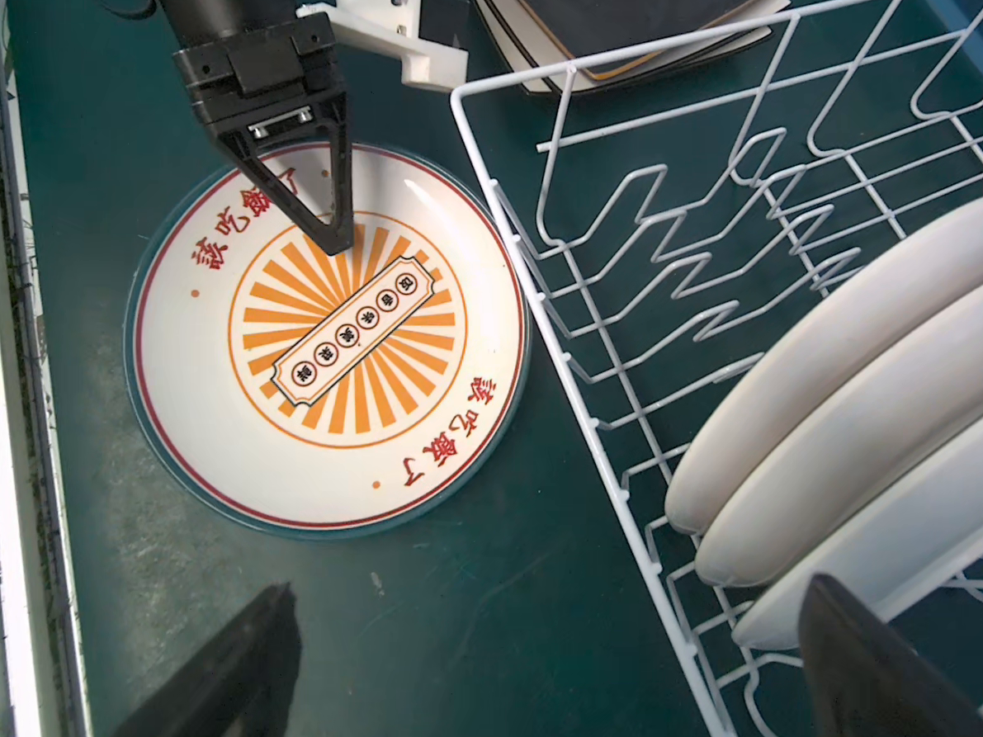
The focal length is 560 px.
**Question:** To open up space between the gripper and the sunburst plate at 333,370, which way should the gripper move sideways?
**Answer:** right

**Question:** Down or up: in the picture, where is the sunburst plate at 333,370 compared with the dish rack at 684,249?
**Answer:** down

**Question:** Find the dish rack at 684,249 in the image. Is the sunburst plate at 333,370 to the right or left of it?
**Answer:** left

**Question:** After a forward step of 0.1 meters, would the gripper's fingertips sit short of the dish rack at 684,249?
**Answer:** Yep.

